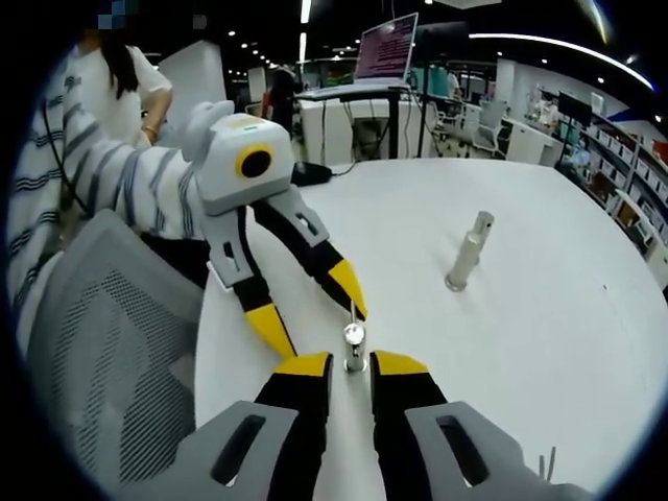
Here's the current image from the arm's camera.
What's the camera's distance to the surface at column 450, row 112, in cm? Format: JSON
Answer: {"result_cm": 242.9}
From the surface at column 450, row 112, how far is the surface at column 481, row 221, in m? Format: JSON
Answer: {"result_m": 3.314}
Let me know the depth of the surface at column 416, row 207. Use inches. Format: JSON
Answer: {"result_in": 12.8}
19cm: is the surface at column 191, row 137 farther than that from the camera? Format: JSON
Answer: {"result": false}
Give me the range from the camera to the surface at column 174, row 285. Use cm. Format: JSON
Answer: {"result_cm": 19.5}
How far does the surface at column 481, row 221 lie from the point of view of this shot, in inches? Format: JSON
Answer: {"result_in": 7.8}
